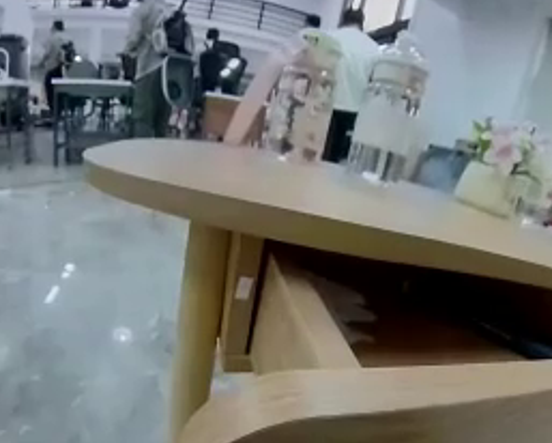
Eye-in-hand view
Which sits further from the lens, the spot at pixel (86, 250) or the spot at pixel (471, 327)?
The spot at pixel (86, 250) is farther.

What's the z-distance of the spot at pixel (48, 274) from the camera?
About 94.2 cm.

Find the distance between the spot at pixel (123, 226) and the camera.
146.5 cm.

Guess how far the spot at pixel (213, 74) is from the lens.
The spot at pixel (213, 74) sits about 373.0 cm away.

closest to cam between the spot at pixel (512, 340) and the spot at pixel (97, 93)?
It looks like the spot at pixel (512, 340) is nearer.

